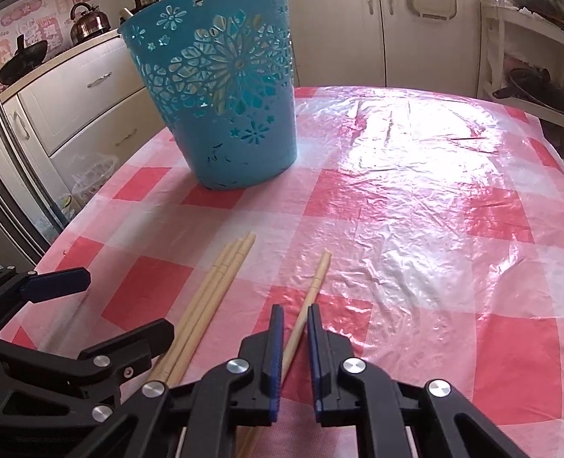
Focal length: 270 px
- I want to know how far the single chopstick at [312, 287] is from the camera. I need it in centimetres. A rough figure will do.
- I'd say 14 centimetres.
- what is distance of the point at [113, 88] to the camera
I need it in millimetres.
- The depth is 995 millimetres.
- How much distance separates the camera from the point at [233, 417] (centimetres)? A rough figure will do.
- The depth is 6 centimetres.
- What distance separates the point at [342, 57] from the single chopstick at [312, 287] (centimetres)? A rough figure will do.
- Straight line: 108 centimetres.
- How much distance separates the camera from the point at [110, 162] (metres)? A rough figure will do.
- Roughly 0.88 metres from the viewpoint.
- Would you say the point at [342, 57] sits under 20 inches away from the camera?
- no
